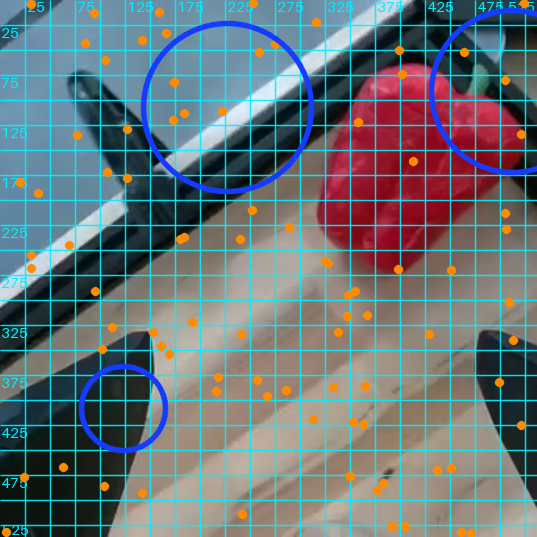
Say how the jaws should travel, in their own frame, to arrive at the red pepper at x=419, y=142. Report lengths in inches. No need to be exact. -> Right by 2 inches / up by 1 inch / forward by 3 inches.
